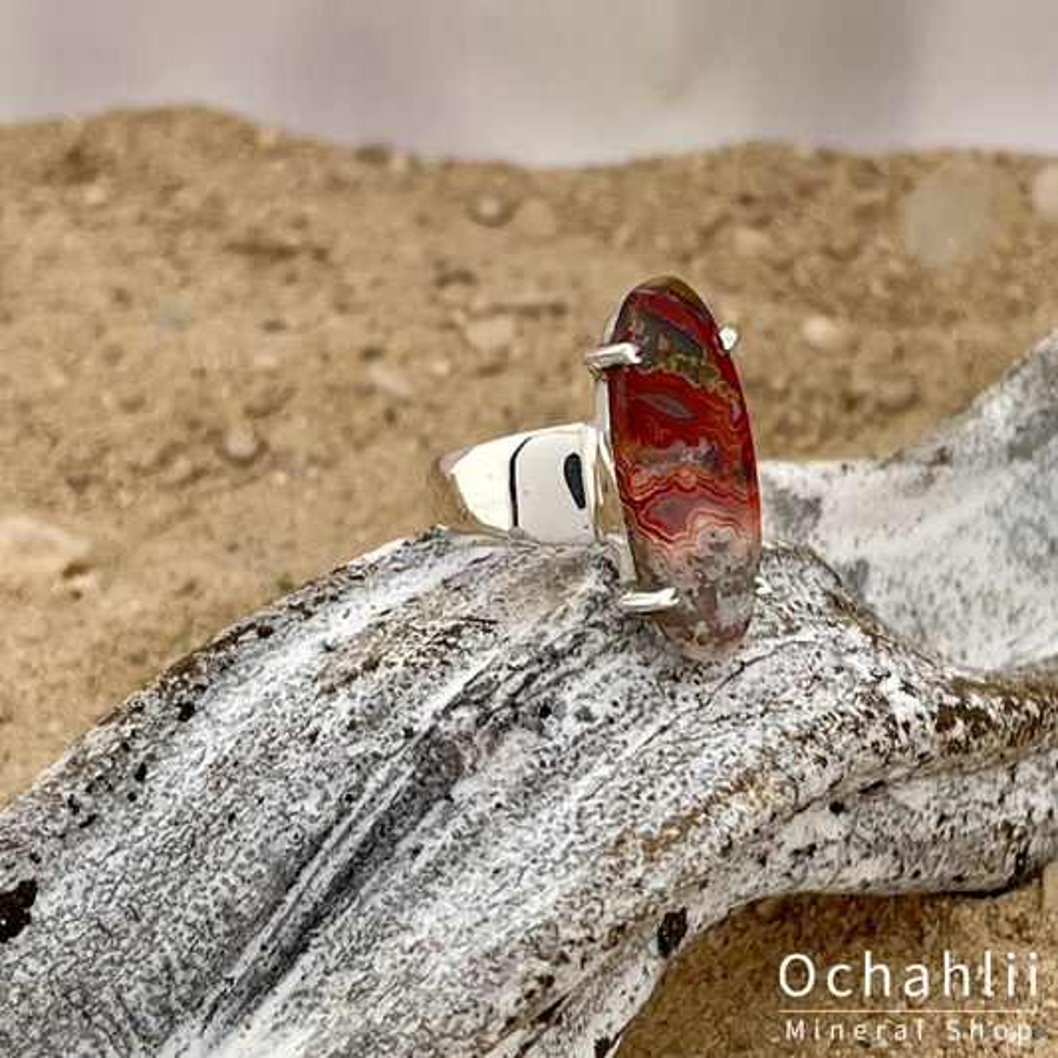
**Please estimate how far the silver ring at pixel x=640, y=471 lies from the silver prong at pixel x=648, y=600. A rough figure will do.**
10 millimetres

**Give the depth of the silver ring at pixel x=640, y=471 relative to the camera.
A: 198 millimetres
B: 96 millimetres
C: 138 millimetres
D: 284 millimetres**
C: 138 millimetres

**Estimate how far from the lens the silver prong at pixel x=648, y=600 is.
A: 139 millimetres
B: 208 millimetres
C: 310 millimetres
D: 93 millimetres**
A: 139 millimetres

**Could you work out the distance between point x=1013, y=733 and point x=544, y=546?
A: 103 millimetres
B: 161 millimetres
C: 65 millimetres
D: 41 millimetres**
D: 41 millimetres

